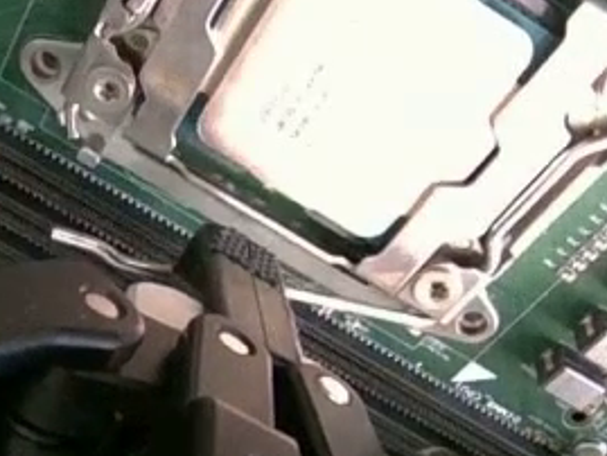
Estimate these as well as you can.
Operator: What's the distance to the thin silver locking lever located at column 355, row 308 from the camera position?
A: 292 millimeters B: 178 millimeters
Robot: B: 178 millimeters
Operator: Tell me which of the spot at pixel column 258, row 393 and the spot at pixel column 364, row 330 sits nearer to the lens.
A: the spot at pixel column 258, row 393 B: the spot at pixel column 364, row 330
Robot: A: the spot at pixel column 258, row 393
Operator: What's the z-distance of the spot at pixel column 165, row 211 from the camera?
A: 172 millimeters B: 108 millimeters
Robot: A: 172 millimeters
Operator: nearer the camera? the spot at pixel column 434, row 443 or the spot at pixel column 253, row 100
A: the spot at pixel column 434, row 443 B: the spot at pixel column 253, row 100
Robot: B: the spot at pixel column 253, row 100
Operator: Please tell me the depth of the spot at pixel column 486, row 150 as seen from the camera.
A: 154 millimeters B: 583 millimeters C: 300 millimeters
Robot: A: 154 millimeters
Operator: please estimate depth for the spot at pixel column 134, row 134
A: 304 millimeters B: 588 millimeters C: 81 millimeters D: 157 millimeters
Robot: D: 157 millimeters
